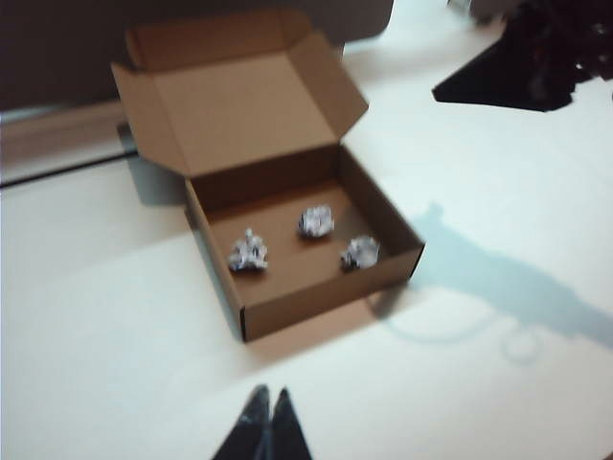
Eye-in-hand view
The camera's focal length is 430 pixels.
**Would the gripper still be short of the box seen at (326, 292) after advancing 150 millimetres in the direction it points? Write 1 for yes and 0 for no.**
1

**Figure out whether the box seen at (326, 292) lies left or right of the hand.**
Right.

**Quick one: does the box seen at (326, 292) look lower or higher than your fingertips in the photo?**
Higher.

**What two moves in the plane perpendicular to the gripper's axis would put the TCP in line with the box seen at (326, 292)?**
Right by 18 millimetres, down by 185 millimetres.

